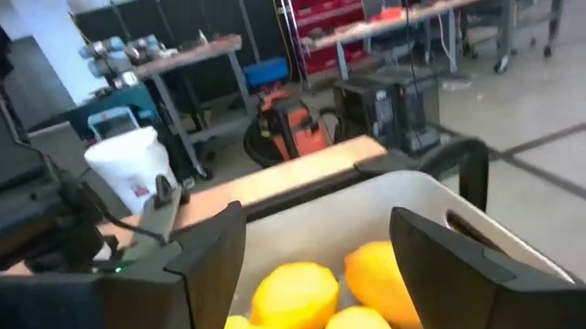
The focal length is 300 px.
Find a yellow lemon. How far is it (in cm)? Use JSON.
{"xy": [298, 291], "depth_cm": 19.7}
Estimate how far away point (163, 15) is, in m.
3.600
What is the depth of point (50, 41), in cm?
375.4
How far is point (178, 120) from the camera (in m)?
2.251
